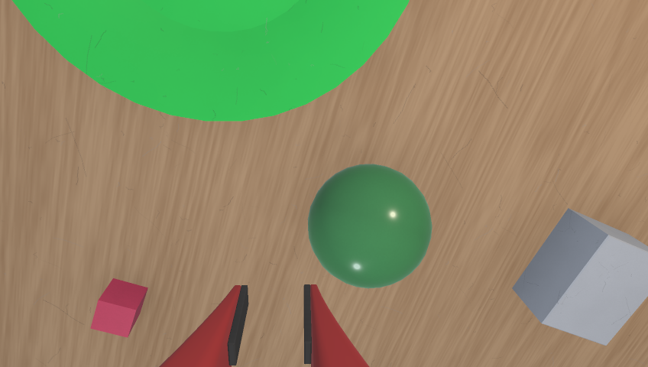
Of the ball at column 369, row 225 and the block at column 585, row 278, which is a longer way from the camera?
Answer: The block.
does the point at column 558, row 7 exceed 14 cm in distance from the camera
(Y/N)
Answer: Y.
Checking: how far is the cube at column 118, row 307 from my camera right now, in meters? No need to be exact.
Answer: 0.24 m.
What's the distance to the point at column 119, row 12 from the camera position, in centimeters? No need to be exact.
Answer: 20 cm.
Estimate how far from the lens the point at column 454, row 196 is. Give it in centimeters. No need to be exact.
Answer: 26 cm.
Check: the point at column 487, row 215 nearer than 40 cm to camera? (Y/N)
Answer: Y.
